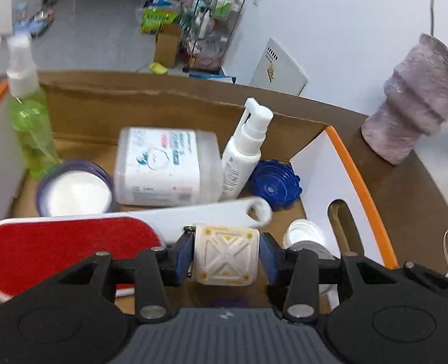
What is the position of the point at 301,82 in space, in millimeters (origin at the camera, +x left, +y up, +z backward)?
(-319, 409, -960)

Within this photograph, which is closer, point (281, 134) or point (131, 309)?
point (131, 309)

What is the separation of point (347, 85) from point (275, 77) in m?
0.449

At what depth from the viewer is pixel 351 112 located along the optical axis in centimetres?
48.8

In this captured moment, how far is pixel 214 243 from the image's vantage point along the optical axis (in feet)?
0.454

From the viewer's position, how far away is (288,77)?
1.041 meters

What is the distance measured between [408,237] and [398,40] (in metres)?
0.604

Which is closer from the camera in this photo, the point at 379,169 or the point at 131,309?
the point at 131,309

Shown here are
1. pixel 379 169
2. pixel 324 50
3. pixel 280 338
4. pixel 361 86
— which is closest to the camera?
pixel 280 338

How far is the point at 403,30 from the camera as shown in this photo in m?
0.502

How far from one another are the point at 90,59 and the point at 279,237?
79.01 inches

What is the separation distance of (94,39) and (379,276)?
2501 mm

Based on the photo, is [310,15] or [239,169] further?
[310,15]

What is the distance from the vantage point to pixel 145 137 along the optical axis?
0.196 m

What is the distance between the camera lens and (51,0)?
7.109 ft

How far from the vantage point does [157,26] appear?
79.86 inches

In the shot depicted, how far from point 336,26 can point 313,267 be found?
0.997 m

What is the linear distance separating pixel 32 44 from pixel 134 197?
2451mm

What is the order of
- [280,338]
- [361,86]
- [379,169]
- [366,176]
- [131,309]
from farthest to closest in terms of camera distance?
[361,86] → [379,169] → [366,176] → [131,309] → [280,338]

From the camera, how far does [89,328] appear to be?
0.047 m

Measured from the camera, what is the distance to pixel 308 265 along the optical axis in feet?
0.284

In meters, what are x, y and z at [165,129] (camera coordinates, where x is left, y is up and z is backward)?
(0.051, 0.045, -0.211)

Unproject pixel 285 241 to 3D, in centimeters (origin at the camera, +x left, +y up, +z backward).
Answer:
(-5.6, -5.5, -22.2)
